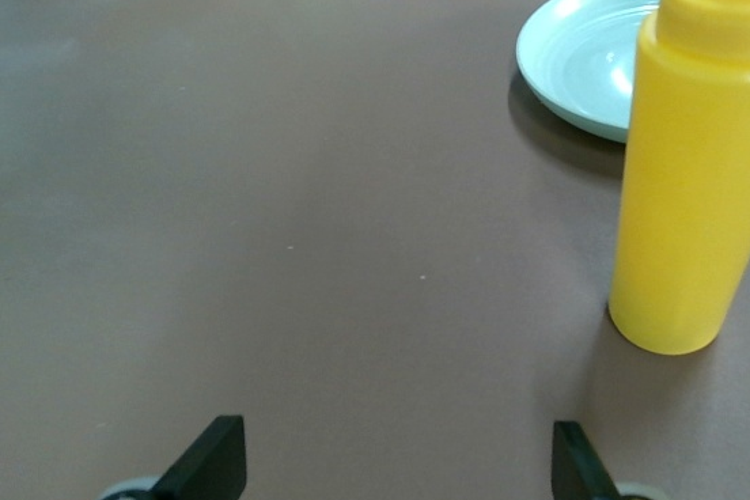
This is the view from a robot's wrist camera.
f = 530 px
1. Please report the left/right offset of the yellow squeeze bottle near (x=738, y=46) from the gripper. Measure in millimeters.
right: 79 mm
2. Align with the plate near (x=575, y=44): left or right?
right
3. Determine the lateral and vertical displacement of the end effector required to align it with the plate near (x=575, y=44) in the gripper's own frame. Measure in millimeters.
right: 111 mm / up: 174 mm
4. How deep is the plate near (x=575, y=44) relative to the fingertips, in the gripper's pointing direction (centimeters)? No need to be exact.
~23 cm
